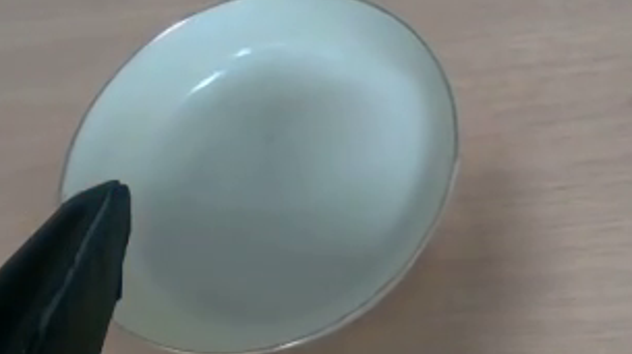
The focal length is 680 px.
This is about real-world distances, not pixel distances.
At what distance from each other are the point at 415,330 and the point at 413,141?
2.62 inches

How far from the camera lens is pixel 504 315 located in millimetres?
205

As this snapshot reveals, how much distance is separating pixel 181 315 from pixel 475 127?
121 millimetres

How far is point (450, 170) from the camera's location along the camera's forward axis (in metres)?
0.215

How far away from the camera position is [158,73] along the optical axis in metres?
0.270

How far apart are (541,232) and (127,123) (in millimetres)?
158

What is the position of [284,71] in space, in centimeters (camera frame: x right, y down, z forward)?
(-1.2, -4.1, 27.2)

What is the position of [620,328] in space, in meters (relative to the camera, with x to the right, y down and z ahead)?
(0.089, 0.044, 0.192)

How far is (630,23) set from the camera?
0.793 ft

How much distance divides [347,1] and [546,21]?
0.245 feet

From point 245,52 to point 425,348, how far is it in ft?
0.451

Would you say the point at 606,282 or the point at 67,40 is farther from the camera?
the point at 67,40

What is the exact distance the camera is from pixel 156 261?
0.806 ft

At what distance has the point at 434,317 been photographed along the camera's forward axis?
0.212 metres

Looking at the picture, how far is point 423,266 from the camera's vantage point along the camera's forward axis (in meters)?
0.223

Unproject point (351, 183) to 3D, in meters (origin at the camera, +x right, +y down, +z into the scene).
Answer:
(0.013, 0.002, 0.246)

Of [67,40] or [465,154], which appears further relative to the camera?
[67,40]

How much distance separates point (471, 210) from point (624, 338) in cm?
6.3

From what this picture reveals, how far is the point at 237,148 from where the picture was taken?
0.873ft

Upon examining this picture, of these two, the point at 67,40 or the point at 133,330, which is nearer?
the point at 133,330

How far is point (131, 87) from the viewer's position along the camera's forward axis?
0.266 metres
